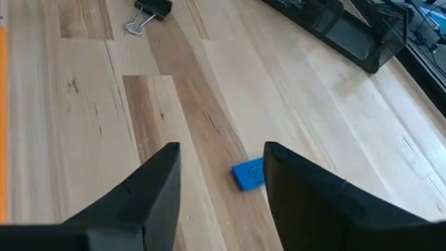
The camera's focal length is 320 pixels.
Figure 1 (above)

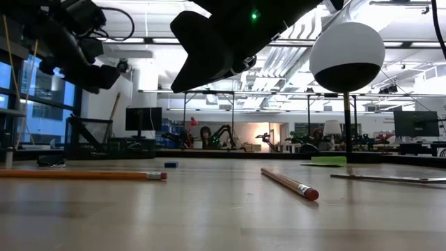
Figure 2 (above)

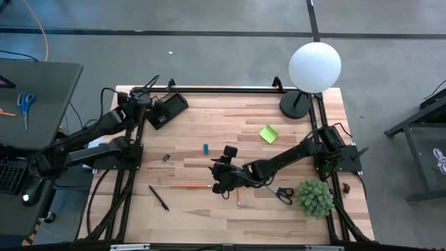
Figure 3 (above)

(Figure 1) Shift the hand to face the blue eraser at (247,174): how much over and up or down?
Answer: Right: 2.7 centimeters and down: 8.2 centimeters.
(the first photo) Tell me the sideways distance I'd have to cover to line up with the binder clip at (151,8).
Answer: Left: 5.5 centimeters.
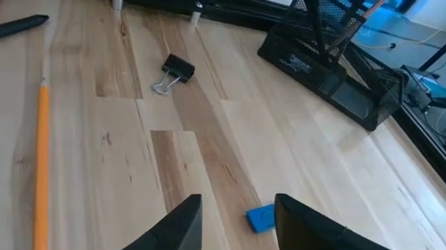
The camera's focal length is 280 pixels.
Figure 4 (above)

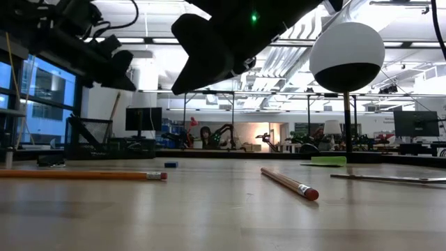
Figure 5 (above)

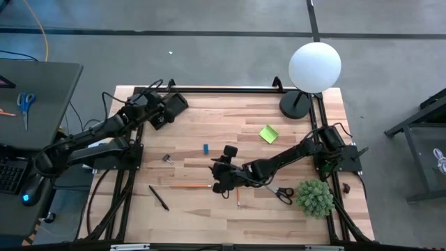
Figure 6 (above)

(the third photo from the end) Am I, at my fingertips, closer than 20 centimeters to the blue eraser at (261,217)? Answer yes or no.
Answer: Yes.
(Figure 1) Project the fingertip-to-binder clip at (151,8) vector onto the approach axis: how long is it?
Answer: 22.6 centimeters.
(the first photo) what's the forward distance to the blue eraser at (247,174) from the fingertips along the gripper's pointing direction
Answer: 11.0 centimeters.
